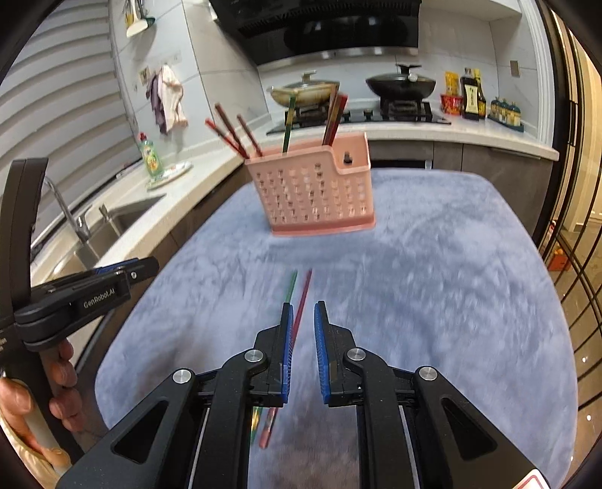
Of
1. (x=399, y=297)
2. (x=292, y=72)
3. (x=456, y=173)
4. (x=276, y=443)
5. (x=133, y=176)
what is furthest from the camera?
(x=292, y=72)

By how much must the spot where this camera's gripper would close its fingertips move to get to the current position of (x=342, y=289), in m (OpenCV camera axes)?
(0.049, 0.010, 0.160)

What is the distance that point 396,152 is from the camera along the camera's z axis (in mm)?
721

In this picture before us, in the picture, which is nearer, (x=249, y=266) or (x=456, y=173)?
(x=249, y=266)

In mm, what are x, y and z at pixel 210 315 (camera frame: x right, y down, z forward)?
(-130, 88, 302)

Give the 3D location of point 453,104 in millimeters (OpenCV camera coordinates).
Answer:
(748, -736, 792)

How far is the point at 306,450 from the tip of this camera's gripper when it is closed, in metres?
0.141

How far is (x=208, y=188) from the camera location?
1.972ft

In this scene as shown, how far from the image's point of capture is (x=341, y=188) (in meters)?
0.331

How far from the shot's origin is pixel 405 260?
299 mm

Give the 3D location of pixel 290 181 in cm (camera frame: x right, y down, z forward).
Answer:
(-1.8, -10.6, 33.4)

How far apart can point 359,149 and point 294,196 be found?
0.422ft

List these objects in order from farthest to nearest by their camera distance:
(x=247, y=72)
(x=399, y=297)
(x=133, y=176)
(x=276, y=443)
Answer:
(x=247, y=72) → (x=133, y=176) → (x=399, y=297) → (x=276, y=443)

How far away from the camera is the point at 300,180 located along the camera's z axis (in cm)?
33.0

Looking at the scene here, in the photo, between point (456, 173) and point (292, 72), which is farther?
point (292, 72)

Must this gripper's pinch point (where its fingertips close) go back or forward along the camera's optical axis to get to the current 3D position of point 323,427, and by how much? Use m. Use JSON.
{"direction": "forward", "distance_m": 0.039}

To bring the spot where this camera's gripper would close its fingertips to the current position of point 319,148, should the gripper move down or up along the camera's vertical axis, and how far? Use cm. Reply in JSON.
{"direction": "up", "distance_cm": 17.7}

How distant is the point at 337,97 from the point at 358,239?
0.693 ft

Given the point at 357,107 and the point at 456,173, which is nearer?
the point at 456,173

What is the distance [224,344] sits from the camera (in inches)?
10.32

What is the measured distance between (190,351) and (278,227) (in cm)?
25.1

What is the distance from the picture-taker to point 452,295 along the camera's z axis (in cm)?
23.6

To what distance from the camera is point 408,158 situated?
2.373 ft

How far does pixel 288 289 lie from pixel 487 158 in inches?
34.11

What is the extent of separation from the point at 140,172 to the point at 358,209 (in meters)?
1.077

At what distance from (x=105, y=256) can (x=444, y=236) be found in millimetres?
667

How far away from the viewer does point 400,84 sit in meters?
0.664
